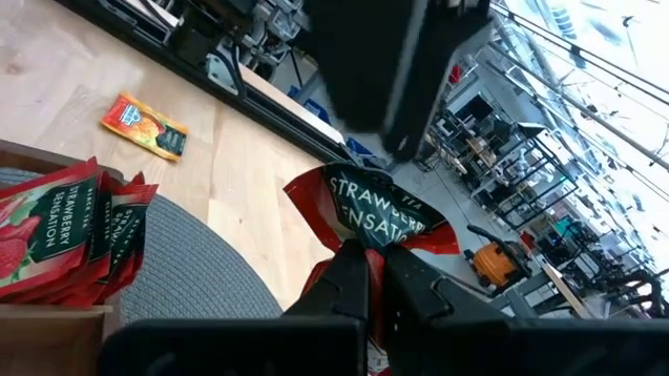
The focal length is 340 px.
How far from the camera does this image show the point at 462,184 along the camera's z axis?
15.857ft

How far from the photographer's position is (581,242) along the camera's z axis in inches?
163.20

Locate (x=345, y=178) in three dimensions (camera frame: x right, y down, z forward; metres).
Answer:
(0.003, -0.003, 0.106)

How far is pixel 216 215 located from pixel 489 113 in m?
5.03

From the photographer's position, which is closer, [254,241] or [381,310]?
[381,310]

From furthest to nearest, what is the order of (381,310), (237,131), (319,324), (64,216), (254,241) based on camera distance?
(237,131) > (254,241) > (64,216) > (381,310) > (319,324)

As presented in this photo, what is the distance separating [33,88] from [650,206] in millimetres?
5391

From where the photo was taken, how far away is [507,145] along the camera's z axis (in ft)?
15.15

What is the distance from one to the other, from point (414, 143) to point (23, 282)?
185 millimetres

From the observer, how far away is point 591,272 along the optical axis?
363.1 centimetres

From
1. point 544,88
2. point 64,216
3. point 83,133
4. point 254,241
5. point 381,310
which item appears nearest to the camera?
point 381,310

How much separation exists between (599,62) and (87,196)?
5289mm

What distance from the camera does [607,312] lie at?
7.690 feet

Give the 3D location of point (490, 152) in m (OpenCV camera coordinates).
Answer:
(2.171, -0.488, 4.686)

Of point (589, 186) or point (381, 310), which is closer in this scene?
point (381, 310)

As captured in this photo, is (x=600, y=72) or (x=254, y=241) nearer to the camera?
(x=254, y=241)

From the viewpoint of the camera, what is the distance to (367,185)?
0.11 meters

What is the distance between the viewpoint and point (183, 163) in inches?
14.01

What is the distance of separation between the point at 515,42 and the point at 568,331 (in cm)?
561.9

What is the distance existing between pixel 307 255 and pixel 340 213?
1.021 ft

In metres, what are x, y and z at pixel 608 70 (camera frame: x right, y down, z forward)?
(3.260, -1.393, 3.980)

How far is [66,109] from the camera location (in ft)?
0.96

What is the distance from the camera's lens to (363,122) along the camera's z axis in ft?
0.29
